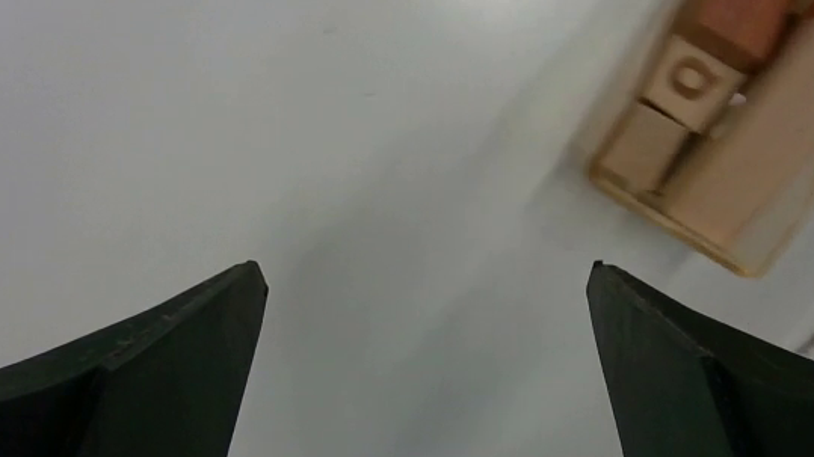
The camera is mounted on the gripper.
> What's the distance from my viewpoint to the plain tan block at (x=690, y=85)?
22.8 cm
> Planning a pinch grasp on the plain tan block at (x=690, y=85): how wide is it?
3.1 cm
